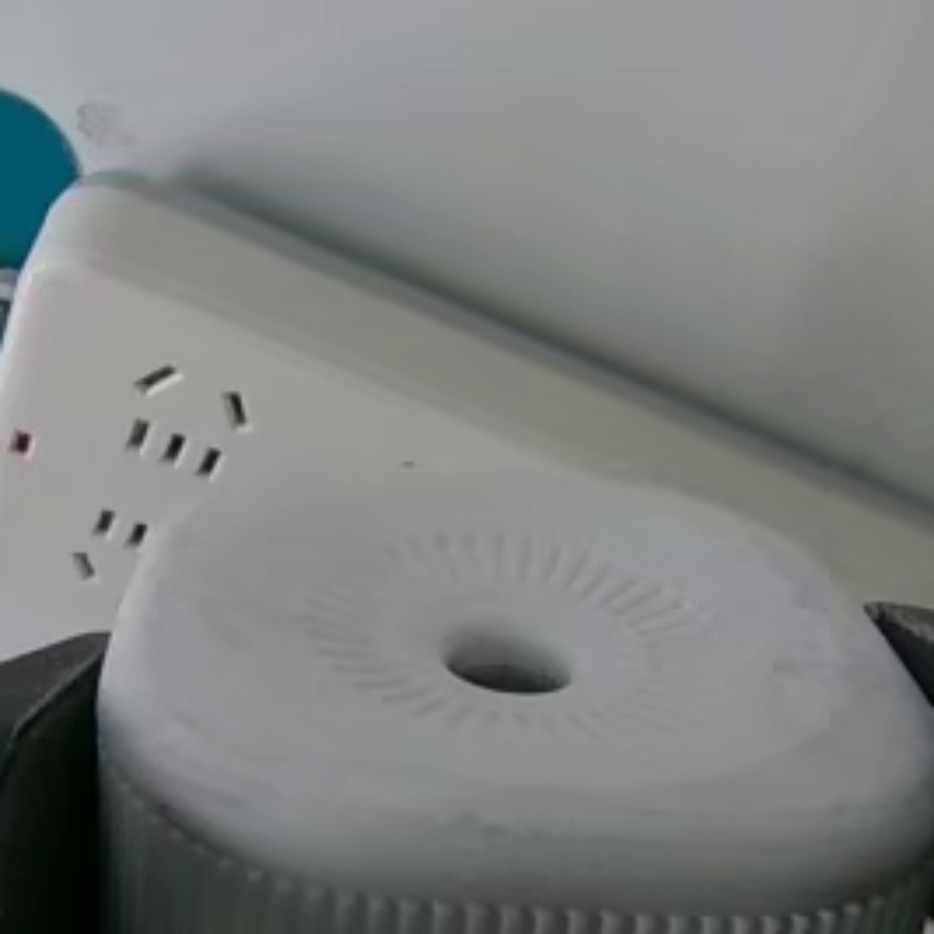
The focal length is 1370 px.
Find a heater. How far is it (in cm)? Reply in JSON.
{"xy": [505, 739], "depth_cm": 8.2}
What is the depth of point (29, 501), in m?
0.24
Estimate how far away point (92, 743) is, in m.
0.09
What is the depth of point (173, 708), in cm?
8.2
